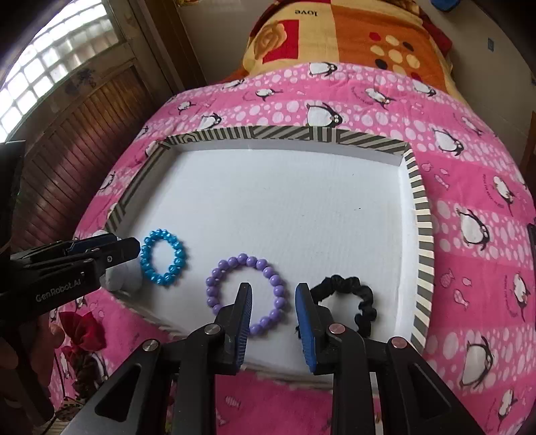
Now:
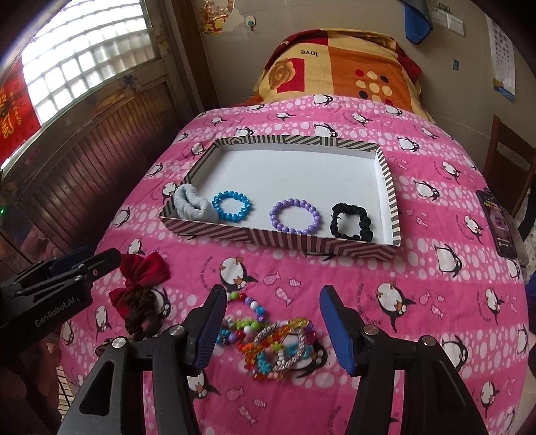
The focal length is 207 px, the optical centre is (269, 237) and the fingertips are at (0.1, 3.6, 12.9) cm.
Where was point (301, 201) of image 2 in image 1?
[259, 262]
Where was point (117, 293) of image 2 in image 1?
[67, 351]
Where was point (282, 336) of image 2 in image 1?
out of view
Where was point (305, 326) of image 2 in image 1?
out of view
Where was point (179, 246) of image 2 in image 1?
[112, 305]
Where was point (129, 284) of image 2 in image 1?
[73, 346]
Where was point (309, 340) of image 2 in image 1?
out of view
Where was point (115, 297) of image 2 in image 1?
[67, 354]
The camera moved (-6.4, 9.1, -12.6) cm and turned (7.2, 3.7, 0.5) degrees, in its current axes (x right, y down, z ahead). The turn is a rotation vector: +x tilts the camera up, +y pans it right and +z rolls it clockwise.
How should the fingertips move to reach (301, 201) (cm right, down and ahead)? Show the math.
Same point in image 1: (259, 262)
Lens distortion: small
Corrected for the turn = (259, 262) rotated by (-7.2, -3.7, -0.5) degrees = (245, 289)
Shift in y = 289 − 201 = 88 px
Pixels from centre = 289 − 237 = 52 px
Depth = (focal length × move down − pixels from centre × move ahead) / shift = (207 × 9.1 − 52 × (-12.6)) / 88 = (1883.7 − (-655.2)) / 88 = 2538.9 / 88 = 28.9 cm
Right of the camera = (x − centre x) × depth / focal length = (301 − 269) × 28.9 / 207 = 4.5 cm
Down from the camera = (y − centre y) × depth / focal length = (201 − 237) × 28.9 / 207 = -5.0 cm
Offset = (right, down, depth) − fingertips = (4.5, -5.0, 28.9) − (0.1, 3.6, 12.9) = (4.4, -8.6, 16.0) cm
Is that point where the fingertips would close? no
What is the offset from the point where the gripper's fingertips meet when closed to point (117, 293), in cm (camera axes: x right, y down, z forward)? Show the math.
Same point in image 1: (67, 351)
Lens distortion: too large to triangulate
Depth ≈ 22.4 cm
Right of the camera ≈ -21.3 cm
Down from the camera ≈ 7.9 cm
Offset = (right, down, depth) − fingertips = (-21.3, 7.9, 22.4) − (0.1, 3.6, 12.9) = (-21.4, 4.3, 9.5) cm
Is that point where the fingertips would close? no
